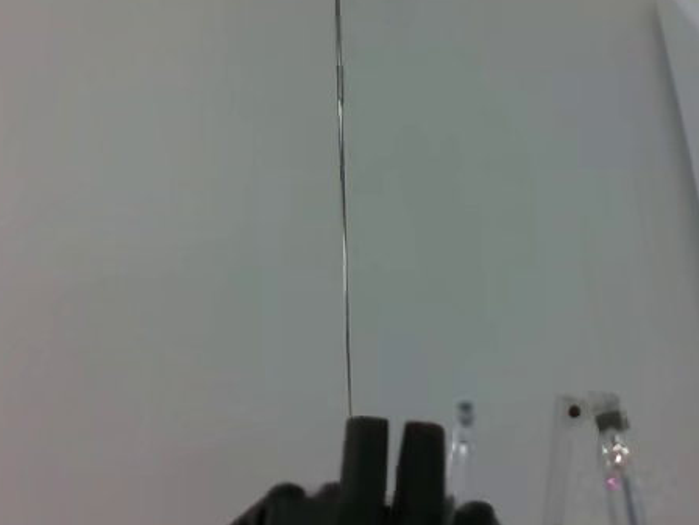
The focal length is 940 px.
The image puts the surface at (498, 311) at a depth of 90.9 cm.
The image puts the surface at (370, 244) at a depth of 92.0 cm.
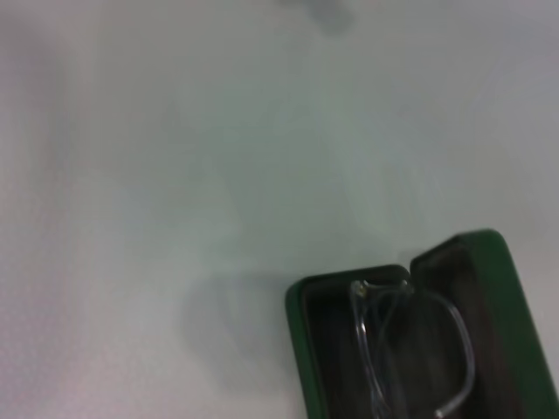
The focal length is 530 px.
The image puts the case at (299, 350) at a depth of 24.6 cm.
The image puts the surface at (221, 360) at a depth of 24.0 cm.
